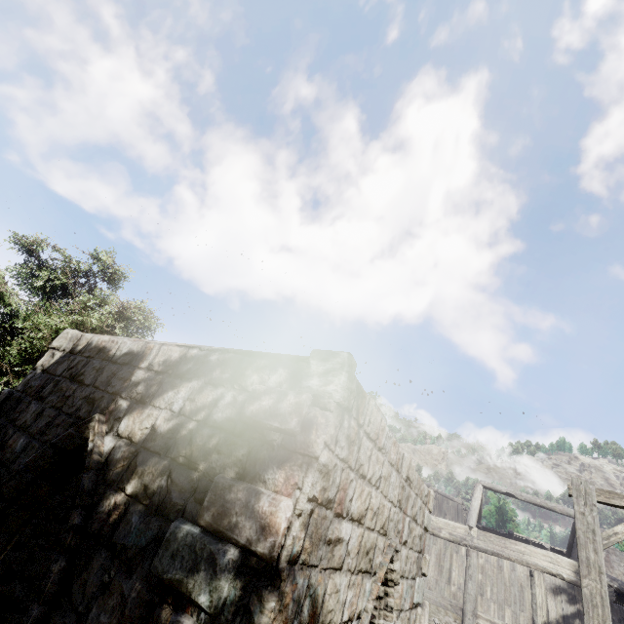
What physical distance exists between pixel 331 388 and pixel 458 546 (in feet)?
55.0

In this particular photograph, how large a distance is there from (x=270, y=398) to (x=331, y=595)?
1824mm

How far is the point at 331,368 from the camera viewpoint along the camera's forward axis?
117 inches

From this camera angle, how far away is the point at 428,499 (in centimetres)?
672

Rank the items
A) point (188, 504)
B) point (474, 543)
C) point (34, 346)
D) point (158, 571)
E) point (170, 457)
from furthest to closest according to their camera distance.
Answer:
point (474, 543) > point (34, 346) > point (170, 457) > point (188, 504) > point (158, 571)

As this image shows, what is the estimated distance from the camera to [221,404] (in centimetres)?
328

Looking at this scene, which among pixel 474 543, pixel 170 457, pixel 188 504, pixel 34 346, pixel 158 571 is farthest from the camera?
pixel 474 543

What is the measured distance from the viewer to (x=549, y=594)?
12.4 m

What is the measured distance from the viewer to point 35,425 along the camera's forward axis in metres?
4.45

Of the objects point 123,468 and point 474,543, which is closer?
point 123,468

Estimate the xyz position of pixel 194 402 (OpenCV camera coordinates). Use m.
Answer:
(-1.30, 1.00, 3.46)

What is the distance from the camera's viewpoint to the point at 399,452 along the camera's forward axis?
4660mm

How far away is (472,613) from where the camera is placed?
12.8m

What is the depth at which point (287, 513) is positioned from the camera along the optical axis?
7.61 feet

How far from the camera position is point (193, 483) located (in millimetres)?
2832

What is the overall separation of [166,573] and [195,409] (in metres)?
1.39

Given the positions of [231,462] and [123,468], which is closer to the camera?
[231,462]

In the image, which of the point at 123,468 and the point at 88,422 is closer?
the point at 123,468

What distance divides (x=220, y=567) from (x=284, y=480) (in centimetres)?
70

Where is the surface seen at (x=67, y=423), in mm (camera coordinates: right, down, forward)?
(-3260, 1490, 4164)

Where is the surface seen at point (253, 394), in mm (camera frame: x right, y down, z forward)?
(-575, 817, 3094)

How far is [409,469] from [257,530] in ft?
11.9

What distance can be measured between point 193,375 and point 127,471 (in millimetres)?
1134
